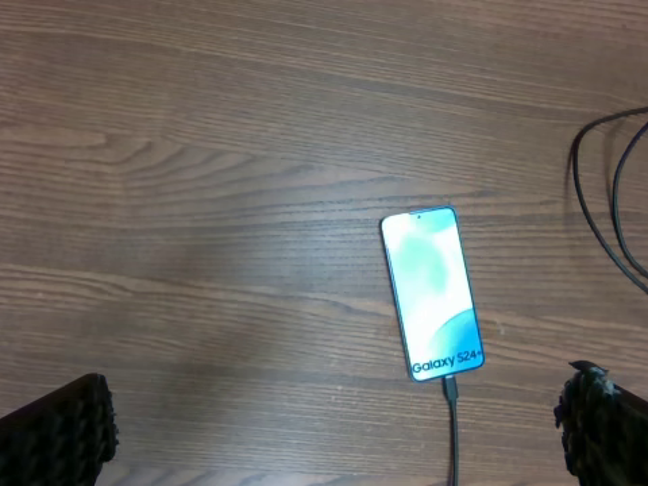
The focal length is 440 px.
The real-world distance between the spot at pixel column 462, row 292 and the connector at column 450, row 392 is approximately 9.6 cm.
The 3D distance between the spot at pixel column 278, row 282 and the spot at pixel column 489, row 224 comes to 21.6 cm.
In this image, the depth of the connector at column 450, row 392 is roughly 41.6 cm.
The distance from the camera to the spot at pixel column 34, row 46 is 38.3 cm.
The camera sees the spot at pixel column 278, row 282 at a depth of 40.2 cm.
